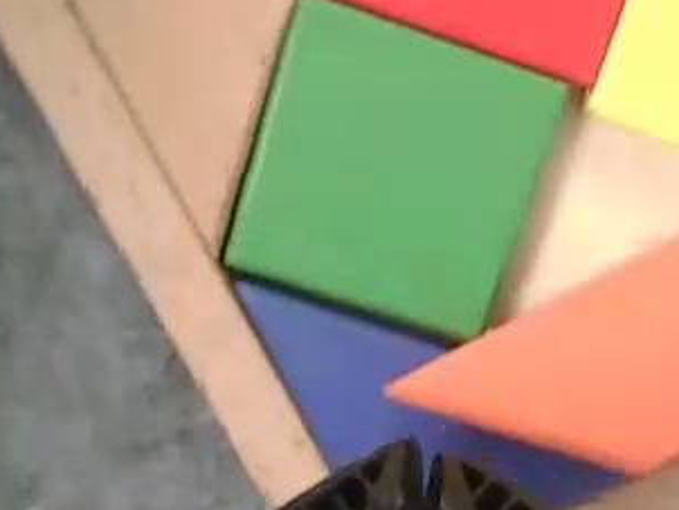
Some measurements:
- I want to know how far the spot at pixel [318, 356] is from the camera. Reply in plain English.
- The depth of the spot at pixel [318, 356] is 140 mm.
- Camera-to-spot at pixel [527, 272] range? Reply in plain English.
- From where the picture was taken, the spot at pixel [527, 272] is about 142 mm away.
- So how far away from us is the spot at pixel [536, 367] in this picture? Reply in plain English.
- The depth of the spot at pixel [536, 367] is 139 mm.
